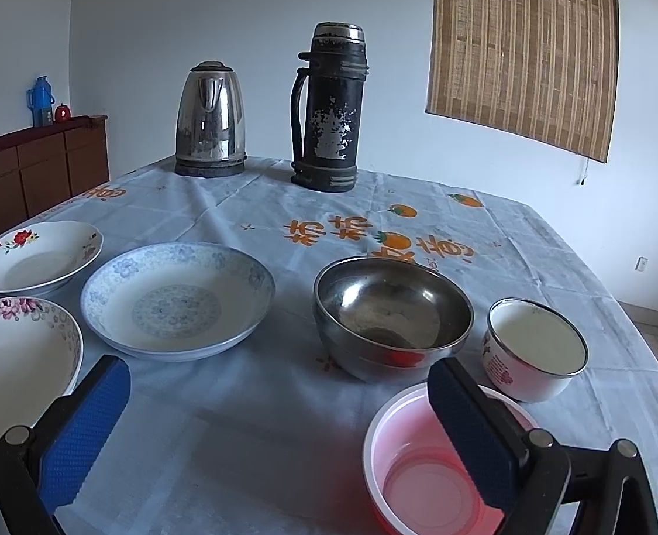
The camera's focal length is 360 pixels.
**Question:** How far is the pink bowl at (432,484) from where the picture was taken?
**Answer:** 19.1 cm

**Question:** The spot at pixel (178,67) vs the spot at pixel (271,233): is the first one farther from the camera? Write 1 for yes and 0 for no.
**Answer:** 1

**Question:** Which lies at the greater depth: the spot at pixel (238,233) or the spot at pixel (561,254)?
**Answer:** the spot at pixel (561,254)

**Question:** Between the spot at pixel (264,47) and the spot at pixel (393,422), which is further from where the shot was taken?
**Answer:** the spot at pixel (264,47)

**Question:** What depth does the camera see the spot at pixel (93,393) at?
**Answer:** 7.7 cm

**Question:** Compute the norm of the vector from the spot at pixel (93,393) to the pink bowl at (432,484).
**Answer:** 20.1 cm

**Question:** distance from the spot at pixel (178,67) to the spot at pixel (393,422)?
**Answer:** 229.9 cm

